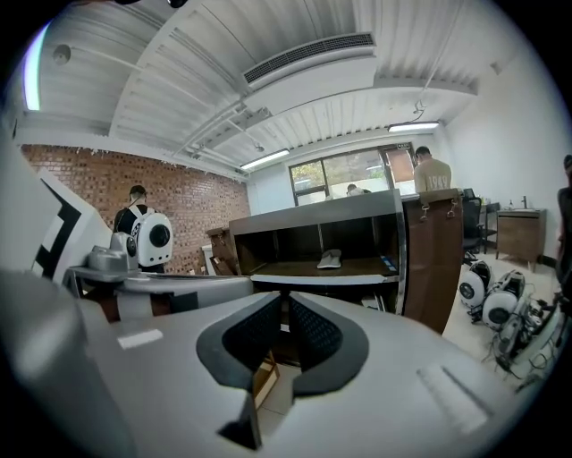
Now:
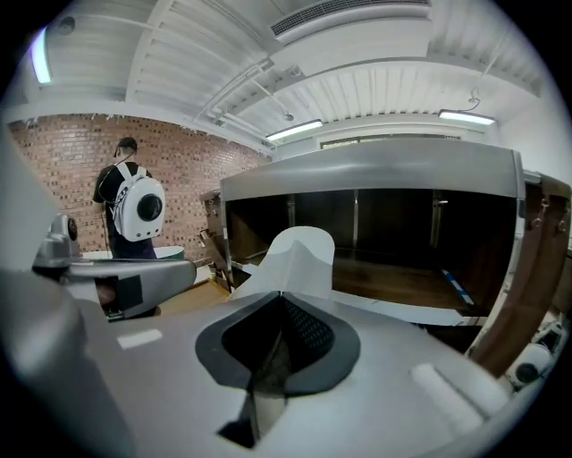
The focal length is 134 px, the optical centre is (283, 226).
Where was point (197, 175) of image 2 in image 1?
[180, 207]
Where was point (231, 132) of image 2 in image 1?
[208, 164]
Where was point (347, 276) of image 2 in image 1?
[316, 269]
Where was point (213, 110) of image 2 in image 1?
[191, 146]
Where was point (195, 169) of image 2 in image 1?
[177, 201]
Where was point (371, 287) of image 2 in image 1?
[330, 272]
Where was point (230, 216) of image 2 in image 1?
[237, 245]
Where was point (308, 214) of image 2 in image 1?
[286, 234]
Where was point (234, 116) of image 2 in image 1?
[211, 150]
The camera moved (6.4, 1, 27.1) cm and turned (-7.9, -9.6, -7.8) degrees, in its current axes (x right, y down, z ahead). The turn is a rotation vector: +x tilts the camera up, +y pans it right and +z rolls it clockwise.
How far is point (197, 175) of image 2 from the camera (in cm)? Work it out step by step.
Same point in image 1: (180, 207)
Lens distortion: too large to triangulate
Estimated depth ≈ 202.8 cm
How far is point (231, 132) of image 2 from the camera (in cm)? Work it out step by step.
Same point in image 1: (208, 164)
Lens distortion: too large to triangulate
Estimated depth ≈ 241.1 cm
